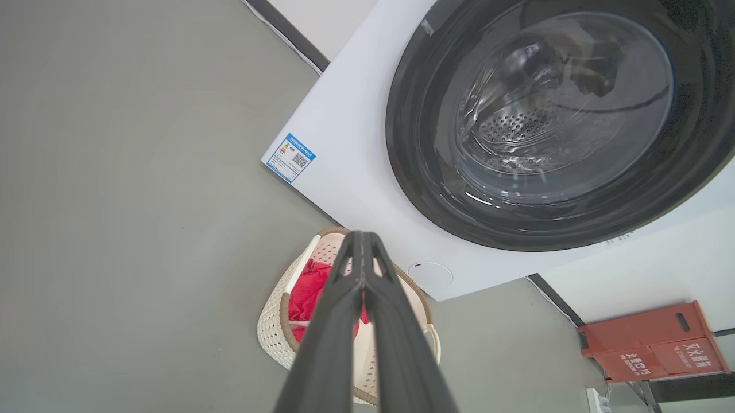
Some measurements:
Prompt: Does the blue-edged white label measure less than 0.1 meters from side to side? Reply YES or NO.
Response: YES

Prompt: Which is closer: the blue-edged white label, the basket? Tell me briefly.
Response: Pretty sure it's the basket.

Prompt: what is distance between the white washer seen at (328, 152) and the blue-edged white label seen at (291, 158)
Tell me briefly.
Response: roughly 0.088 meters

